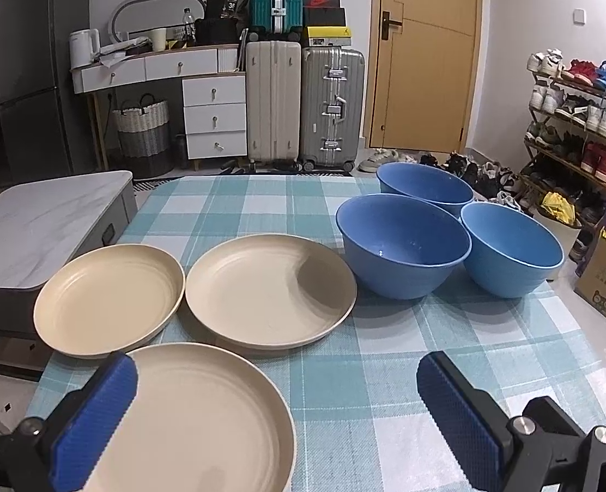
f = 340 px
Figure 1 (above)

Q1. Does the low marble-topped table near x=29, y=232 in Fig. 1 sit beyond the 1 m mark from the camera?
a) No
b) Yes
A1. a) No

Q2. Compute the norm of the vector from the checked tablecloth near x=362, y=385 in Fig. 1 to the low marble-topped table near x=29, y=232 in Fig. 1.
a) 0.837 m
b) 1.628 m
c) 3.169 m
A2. a) 0.837 m

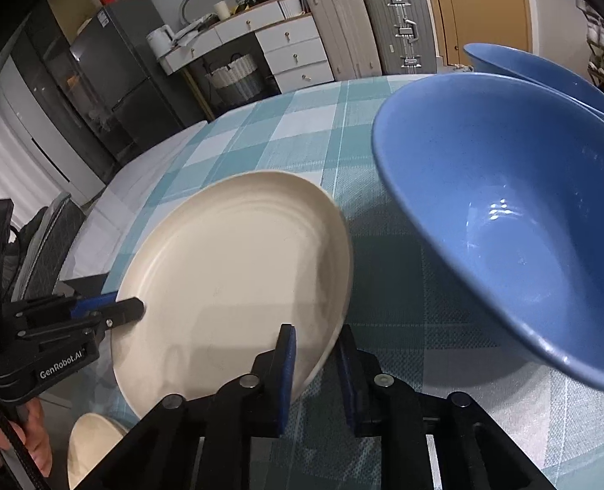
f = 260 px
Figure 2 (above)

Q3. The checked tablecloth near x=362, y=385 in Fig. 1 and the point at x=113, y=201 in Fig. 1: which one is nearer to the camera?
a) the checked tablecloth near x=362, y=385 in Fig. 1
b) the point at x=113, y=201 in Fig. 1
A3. a) the checked tablecloth near x=362, y=385 in Fig. 1

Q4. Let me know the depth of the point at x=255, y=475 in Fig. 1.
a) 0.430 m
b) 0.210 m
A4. b) 0.210 m

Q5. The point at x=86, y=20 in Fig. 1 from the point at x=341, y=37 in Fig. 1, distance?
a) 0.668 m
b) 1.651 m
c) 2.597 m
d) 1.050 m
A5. b) 1.651 m

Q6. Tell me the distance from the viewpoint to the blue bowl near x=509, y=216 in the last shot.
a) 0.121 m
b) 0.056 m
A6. a) 0.121 m

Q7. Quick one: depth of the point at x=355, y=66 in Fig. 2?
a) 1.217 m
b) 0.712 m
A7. a) 1.217 m

